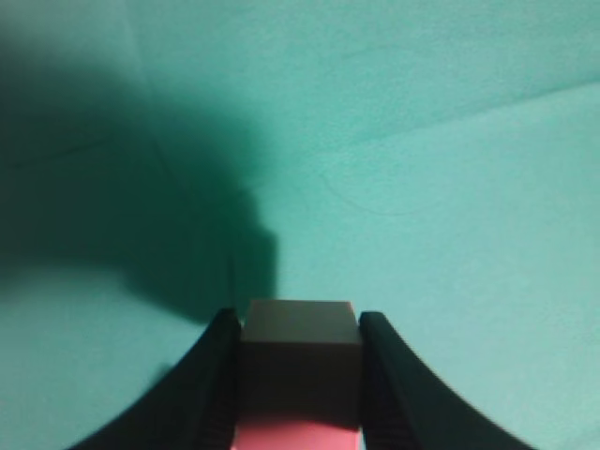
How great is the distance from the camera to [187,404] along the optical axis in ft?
0.25

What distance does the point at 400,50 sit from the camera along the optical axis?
162mm

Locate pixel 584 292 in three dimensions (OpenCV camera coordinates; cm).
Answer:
(11.5, 3.5, 19.0)

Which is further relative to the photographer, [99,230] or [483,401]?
[483,401]

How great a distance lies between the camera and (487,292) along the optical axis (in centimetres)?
18.1

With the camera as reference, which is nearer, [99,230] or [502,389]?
[99,230]

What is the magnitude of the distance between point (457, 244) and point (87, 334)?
0.14 metres

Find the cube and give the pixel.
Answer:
(300, 352)

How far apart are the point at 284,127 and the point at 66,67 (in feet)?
0.24

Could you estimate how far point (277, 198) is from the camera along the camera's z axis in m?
0.16

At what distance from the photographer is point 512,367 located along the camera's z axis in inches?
7.40

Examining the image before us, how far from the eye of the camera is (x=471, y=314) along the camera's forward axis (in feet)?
0.59

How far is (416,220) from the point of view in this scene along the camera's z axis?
0.17m

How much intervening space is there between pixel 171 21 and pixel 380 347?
0.12 metres

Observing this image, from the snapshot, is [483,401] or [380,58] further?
[483,401]

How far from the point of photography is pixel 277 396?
0.11m

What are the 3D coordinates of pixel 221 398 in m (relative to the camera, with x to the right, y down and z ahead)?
(-0.016, 0.039, 0.094)

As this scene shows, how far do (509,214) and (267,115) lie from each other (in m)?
0.10
